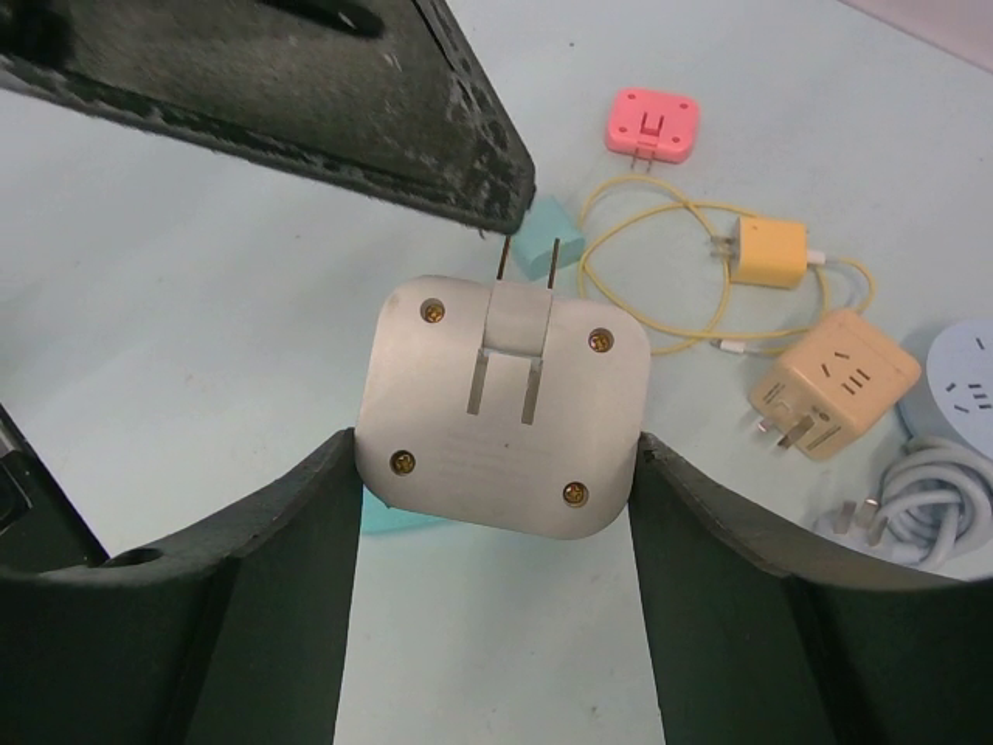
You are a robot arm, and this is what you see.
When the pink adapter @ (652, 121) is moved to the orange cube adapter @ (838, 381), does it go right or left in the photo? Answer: Right
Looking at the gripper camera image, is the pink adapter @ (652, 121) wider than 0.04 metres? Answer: Yes
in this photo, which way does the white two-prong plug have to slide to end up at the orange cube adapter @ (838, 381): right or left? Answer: Right
